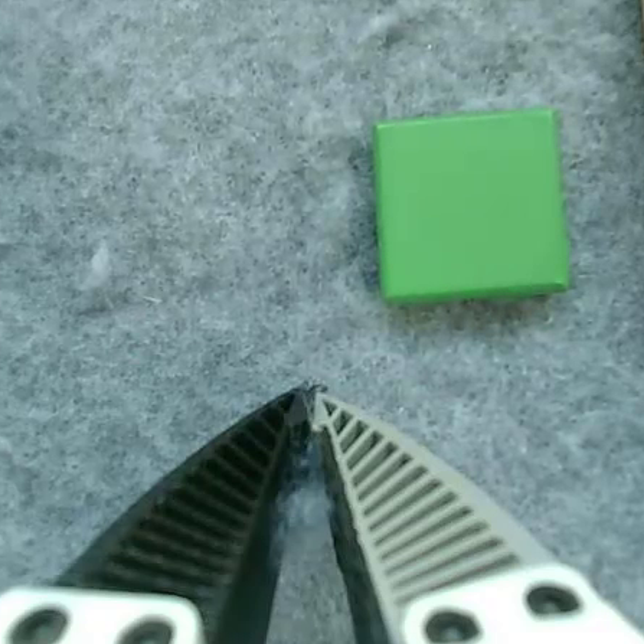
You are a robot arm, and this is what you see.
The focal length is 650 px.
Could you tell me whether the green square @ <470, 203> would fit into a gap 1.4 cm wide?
No.

